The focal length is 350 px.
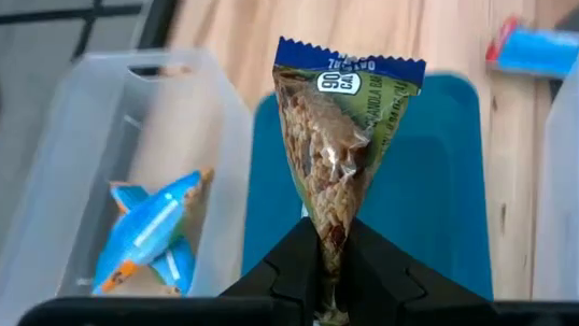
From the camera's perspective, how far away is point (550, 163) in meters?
0.213

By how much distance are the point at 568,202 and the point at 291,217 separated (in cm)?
17.1

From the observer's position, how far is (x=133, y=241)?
24.6 centimetres

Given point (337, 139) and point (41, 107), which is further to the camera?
point (41, 107)

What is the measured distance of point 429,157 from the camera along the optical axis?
240mm

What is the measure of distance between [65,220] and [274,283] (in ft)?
0.874

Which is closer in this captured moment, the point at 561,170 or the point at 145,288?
the point at 561,170

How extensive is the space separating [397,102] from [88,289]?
0.269 meters

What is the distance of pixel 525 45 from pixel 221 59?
0.802ft

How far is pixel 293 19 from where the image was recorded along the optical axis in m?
0.318

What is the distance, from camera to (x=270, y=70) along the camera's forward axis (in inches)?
12.09

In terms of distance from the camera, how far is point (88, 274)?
0.881ft

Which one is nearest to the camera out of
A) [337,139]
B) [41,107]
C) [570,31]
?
[337,139]

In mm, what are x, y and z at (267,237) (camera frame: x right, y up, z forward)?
(-13, -45, 211)

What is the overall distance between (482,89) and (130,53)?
256mm

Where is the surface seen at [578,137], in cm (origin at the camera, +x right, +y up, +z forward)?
(18.0, 1.6, 21.0)

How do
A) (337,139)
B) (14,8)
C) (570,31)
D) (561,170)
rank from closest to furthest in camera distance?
(337,139) < (561,170) < (570,31) < (14,8)

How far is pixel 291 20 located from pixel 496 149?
0.203 metres

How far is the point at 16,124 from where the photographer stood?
1.827 metres

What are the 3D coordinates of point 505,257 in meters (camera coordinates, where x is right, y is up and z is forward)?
(0.132, -0.058, 0.206)

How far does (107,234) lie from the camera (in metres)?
0.287

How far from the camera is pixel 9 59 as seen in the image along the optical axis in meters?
2.021

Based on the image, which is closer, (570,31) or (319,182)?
(319,182)
